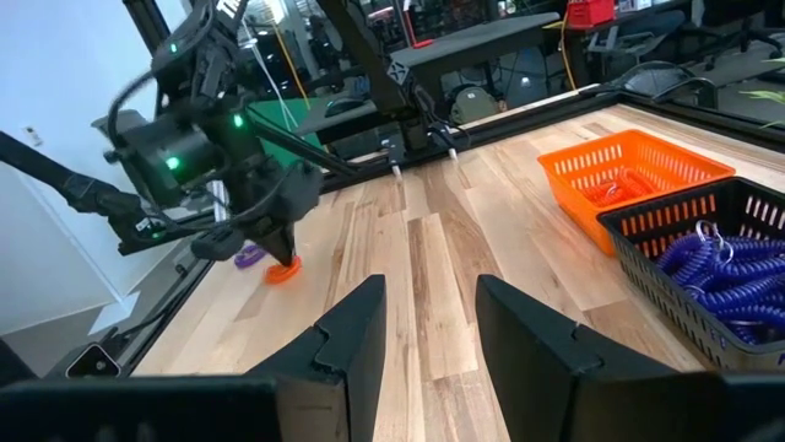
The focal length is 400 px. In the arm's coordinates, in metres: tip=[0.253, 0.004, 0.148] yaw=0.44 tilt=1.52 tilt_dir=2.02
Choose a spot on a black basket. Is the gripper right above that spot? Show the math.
Black basket: pixel (734, 203)
Spot straight below the gripper: below the image
Offset right in the image ≈ 0.221 m
Offset up in the image ≈ 0.192 m
Image right, in the arm's axes = (cos(yaw), sin(yaw)) = (cos(0.44), sin(0.44)) = (0.905, 0.426)
Image up, in the arm's axes = (-sin(yaw), cos(yaw)) = (-0.426, 0.905)
Move = offset right · image right + offset up · image up = 0.221 · (0.905, 0.426) + 0.192 · (-0.426, 0.905) = (0.118, 0.268) m
Goal = tip + move = (0.253, 0.004) + (0.118, 0.268) = (0.371, 0.272) m
Length of the move = √(0.118² + 0.268²) = 0.293 m
Lined up (within 0.02 m)? 0.293 ≥ 0.02, so no
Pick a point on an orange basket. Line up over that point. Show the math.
Orange basket: pixel (631, 157)
Spot straight below the gripper: below the image
Offset right in the image ≈ 0.220 m
Offset up in the image ≈ 0.338 m
Image right, in the arm's axes = (cos(yaw), sin(yaw)) = (cos(0.44), sin(0.44)) = (0.905, 0.426)
Image up, in the arm's axes = (-sin(yaw), cos(yaw)) = (-0.426, 0.905)
Move = offset right · image right + offset up · image up = 0.220 · (0.905, 0.426) + 0.338 · (-0.426, 0.905) = (0.055, 0.400) m
Goal = tip + move = (0.253, 0.004) + (0.055, 0.400) = (0.308, 0.404) m
Length of the move = √(0.055² + 0.400²) = 0.404 m
Lined up already (within 0.02 m)? 0.404 ≥ 0.02, so no
